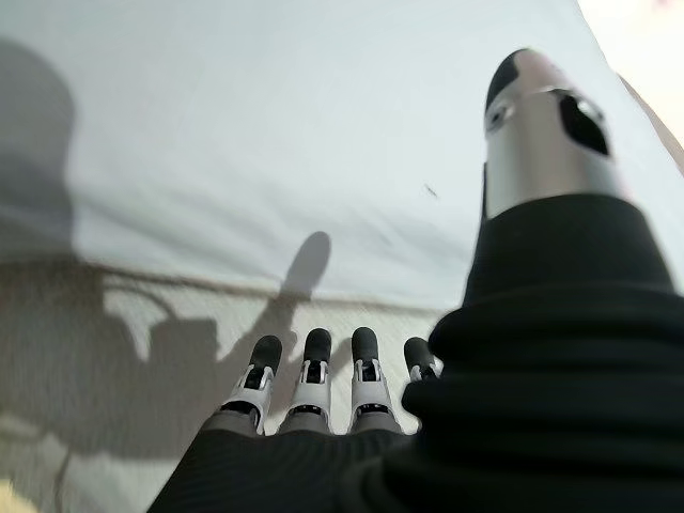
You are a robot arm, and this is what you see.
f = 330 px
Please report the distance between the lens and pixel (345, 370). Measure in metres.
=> It's about 0.194m away.
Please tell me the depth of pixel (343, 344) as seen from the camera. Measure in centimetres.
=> Its depth is about 19.4cm.
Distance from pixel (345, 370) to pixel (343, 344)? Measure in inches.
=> Looks like 0.6in.
